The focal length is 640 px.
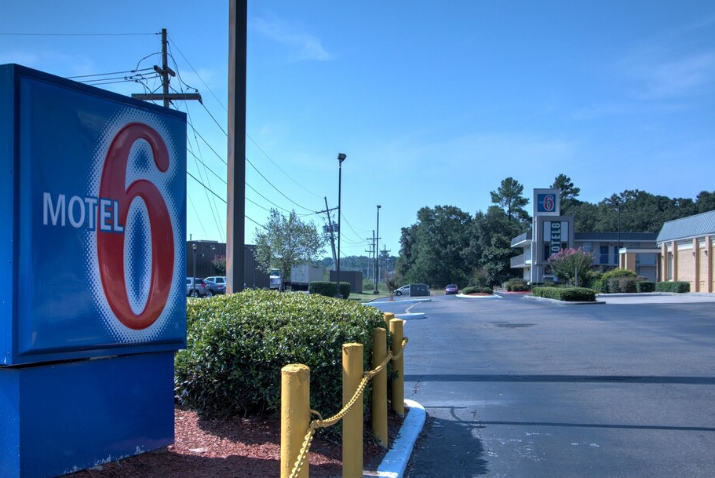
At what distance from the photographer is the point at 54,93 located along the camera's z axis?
4370 mm

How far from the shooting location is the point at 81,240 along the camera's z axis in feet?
14.7

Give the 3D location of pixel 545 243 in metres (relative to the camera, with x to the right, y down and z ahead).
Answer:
(18.14, 0.46, 62.22)

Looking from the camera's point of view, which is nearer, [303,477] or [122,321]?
[303,477]

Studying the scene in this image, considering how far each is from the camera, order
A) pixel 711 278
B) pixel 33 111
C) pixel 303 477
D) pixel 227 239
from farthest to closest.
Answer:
1. pixel 711 278
2. pixel 227 239
3. pixel 33 111
4. pixel 303 477

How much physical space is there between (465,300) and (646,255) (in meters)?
35.5

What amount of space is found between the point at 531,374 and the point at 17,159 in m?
9.09

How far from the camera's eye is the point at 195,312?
6.64m

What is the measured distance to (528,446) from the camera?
6.52m

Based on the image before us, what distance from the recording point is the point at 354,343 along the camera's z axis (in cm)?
516

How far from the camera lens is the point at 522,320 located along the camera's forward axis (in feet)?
73.6

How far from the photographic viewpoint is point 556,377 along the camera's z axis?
34.8ft

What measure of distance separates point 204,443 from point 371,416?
1608 millimetres

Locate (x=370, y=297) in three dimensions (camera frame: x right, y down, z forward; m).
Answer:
(1.24, 5.79, 64.10)

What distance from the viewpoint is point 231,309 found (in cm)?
611

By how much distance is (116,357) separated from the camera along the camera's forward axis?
4799 mm

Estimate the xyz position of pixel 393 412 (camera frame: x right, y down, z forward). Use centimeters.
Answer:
(41, 198, 732)

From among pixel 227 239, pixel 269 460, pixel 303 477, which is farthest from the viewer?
pixel 227 239

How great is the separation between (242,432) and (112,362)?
1.46m

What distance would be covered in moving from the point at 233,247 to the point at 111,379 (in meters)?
4.01

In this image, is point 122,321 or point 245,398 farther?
point 245,398

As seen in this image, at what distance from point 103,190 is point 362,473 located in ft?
9.63
